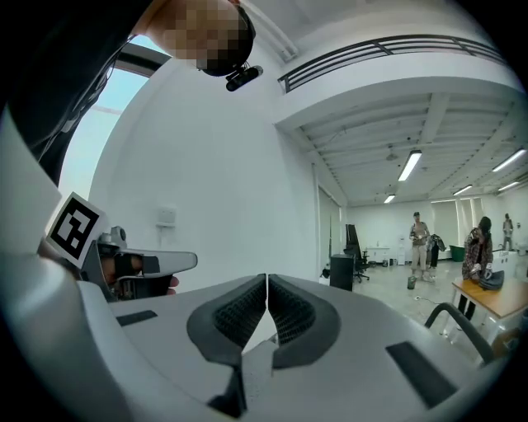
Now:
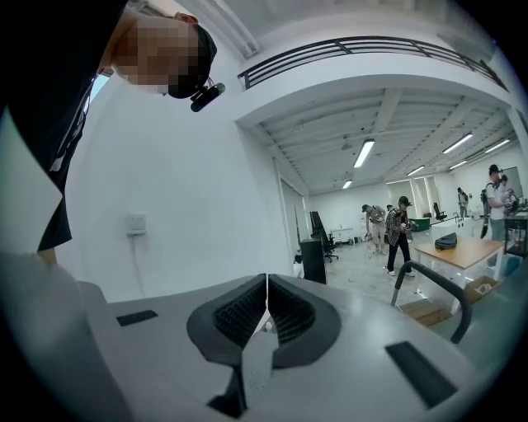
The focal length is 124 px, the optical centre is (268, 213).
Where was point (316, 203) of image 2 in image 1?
[354, 215]
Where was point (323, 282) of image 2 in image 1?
hidden
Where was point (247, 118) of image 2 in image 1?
[287, 121]
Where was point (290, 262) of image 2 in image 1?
[317, 275]
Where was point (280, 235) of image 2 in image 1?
[311, 246]
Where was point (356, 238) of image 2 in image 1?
[392, 260]
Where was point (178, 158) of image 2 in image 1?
[215, 158]
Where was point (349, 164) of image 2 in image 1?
[393, 176]
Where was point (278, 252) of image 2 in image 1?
[305, 264]
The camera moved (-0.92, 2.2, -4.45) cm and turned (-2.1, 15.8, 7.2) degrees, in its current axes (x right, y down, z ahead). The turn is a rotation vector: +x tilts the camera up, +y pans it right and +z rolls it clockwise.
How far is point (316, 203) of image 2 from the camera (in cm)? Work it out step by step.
In image 1: (354, 215)
Lens distortion: too large to triangulate
Depth by eye ≈ 530.7 cm
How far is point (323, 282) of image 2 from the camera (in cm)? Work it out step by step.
In image 1: hidden, so can't triangulate
Depth by eye ≈ 204.0 cm
